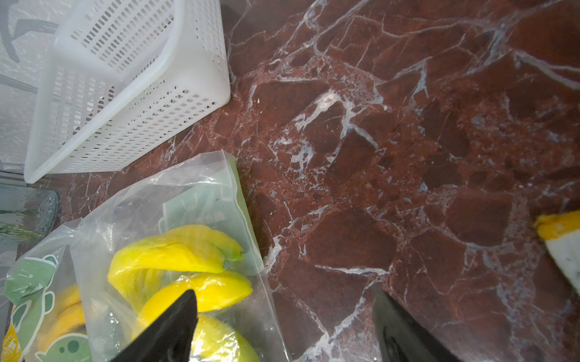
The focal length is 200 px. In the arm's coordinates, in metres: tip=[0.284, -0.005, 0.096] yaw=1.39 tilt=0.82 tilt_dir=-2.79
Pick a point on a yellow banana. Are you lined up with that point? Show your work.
Yellow banana: pixel (190, 231)
Going straight down, the gripper lands at: (336, 268)
Offset right in the image ≈ -0.134 m
Offset up in the image ≈ 0.027 m
Image right, in the arm's axes = (cos(yaw), sin(yaw)) = (cos(1.39), sin(1.39)) = (0.180, 0.984)
Image up, in the arm's axes = (-sin(yaw), cos(yaw)) = (-0.984, 0.180)
Move = offset right × image right + offset up × image up = -0.134 × (0.180, 0.984) + 0.027 × (-0.984, 0.180) = (-0.051, -0.127) m
New position = tip + move = (0.284, -0.005) + (-0.051, -0.127) = (0.233, -0.132) m
Length of the move = √((-0.051)² + (-0.127)²) = 0.137 m
Lined up (within 0.02 m)? 0.137 ≥ 0.02, so no
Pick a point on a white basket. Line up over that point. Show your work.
White basket: pixel (137, 91)
Going straight down, the gripper lands at: (336, 268)
Offset right in the image ≈ -0.136 m
Offset up in the image ≈ 0.138 m
Image right, in the arm's axes = (cos(yaw), sin(yaw)) = (cos(1.39), sin(1.39)) = (0.180, 0.984)
Image up, in the arm's axes = (-sin(yaw), cos(yaw)) = (-0.984, 0.180)
Move = offset right × image right + offset up × image up = -0.136 × (0.180, 0.984) + 0.138 × (-0.984, 0.180) = (-0.160, -0.109) m
New position = tip + move = (0.284, -0.005) + (-0.160, -0.109) = (0.124, -0.114) m
Length of the move = √((-0.160)² + (-0.109)²) = 0.194 m
Lined up already (within 0.02 m)? 0.194 ≥ 0.02, so no
